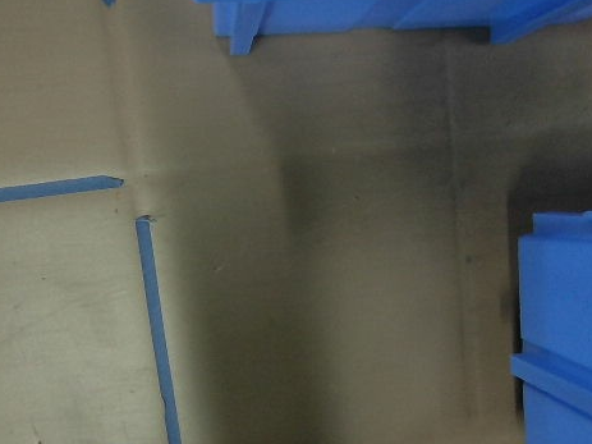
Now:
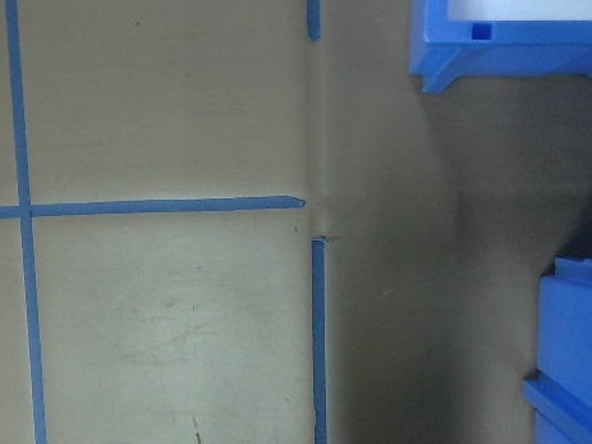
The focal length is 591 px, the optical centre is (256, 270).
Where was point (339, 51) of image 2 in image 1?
[139, 14]
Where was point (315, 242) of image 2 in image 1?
[139, 223]
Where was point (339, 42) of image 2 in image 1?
[137, 4]
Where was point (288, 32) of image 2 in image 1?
out of view
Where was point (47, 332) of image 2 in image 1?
out of view
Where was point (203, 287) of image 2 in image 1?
[23, 284]
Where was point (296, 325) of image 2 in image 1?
[130, 313]
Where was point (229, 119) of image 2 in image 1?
[27, 96]
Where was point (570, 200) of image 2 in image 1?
[390, 155]
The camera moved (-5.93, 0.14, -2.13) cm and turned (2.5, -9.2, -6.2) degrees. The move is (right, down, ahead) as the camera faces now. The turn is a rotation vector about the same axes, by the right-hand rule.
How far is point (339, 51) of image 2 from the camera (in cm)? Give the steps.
Same point in image 1: (139, 14)
Lens distortion: small
With the camera's turn undone = (139, 14) rotated by (-2.5, 9.2, 6.2) degrees = (262, 42)
Disparity in x = 262 − 339 = -77 px
Pixels from centre = 262 − 256 = 6 px
Depth = (focal length × move right − pixels from centre × move ahead) ÷ disparity = (591 × (-5.93) − 6 × (-2.13)) ÷ (-77) = (-3504.63 − (-12.78)) ÷ (-77) = -3491.85 ÷ (-77) = 45.3 cm
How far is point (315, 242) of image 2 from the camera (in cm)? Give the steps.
Same point in image 1: (139, 223)
Lens distortion: small
With the camera's turn undone = (139, 223) rotated by (-2.5, 9.2, 6.2) degrees = (240, 242)
Disparity in x = 240 − 315 = -75 px
Pixels from centre = 240 − 256 = -16 px
Depth = (focal length × move right − pixels from centre × move ahead) ÷ disparity = (591 × (-5.93) − (-16) × (-2.13)) ÷ (-75) = (-3504.63 − 34.08) ÷ (-75) = -3538.71 ÷ (-75) = 47.2 cm
